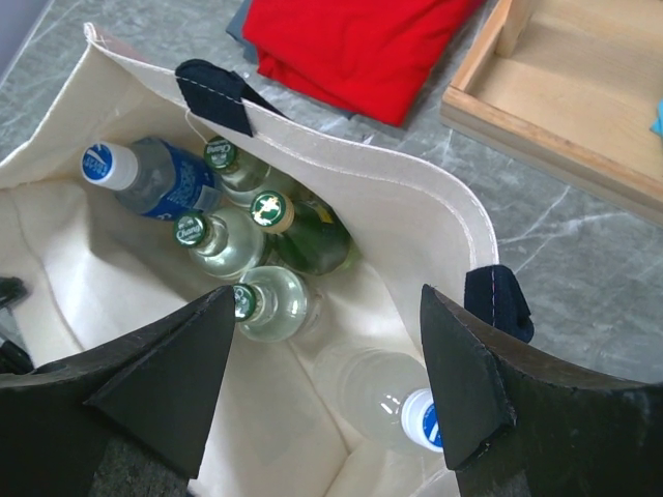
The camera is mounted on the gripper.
For the fingertips, which is closer: the blue-labelled bottle at pixel (162,181) or the shallow wooden tray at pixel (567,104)?
1) the blue-labelled bottle 2) the shallow wooden tray
1
Can you tell how far the dark green bottle at pixel (312,240) is from the camera?
1) 33.4 centimeters 2) 72.0 centimeters
1
Give the horizontal offset in the image from the fingertips to the dark green bottle at pixel (312,240).
left 1.8 centimeters
